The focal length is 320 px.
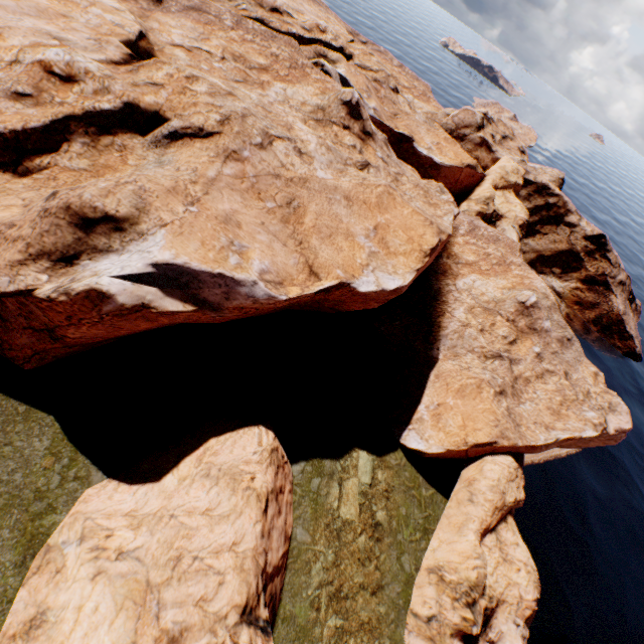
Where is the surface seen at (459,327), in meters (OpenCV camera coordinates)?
(13.15, 0.53, 30.83)

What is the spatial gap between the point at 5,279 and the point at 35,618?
441 inches

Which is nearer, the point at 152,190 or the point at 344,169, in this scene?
the point at 152,190

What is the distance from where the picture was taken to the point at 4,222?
12.3m

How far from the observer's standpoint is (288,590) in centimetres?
1545

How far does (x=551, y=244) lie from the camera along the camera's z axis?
55.6m

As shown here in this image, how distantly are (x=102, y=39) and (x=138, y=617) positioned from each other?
1213 inches

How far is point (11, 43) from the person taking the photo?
57.5ft

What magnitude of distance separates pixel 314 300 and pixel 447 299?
1891 cm

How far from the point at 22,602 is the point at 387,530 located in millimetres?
17587

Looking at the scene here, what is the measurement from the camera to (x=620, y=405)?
2877cm

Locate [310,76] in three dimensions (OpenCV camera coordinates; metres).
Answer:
(-1.23, -26.09, 34.28)

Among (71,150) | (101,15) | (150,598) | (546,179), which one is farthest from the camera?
(546,179)

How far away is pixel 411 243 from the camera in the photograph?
22.5 meters

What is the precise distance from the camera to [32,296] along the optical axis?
11.5 metres

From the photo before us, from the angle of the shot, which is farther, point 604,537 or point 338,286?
point 604,537

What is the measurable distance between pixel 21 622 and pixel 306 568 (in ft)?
36.6

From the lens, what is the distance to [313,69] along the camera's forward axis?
3491cm

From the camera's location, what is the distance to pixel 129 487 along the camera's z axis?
13.2m

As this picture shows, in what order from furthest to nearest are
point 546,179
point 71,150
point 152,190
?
point 546,179
point 71,150
point 152,190

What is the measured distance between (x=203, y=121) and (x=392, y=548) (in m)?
28.4

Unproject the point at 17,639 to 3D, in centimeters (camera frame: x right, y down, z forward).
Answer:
(-926, 966, 980)

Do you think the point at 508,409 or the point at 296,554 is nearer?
the point at 296,554
